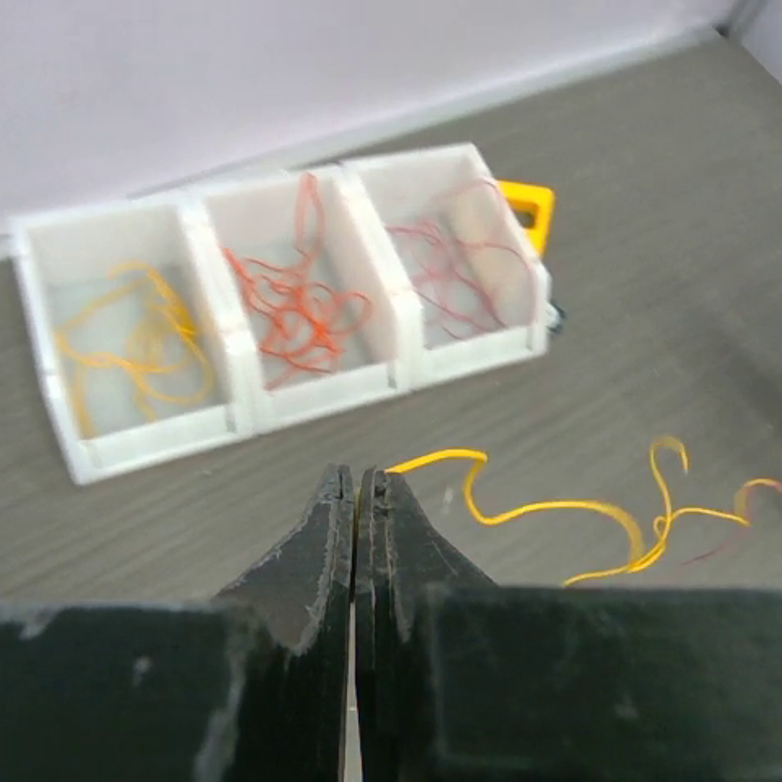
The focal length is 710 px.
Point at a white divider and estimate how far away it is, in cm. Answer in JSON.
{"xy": [429, 186], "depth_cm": 59.9}
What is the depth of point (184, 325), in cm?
53.7
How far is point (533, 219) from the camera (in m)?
0.66
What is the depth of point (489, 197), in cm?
56.9
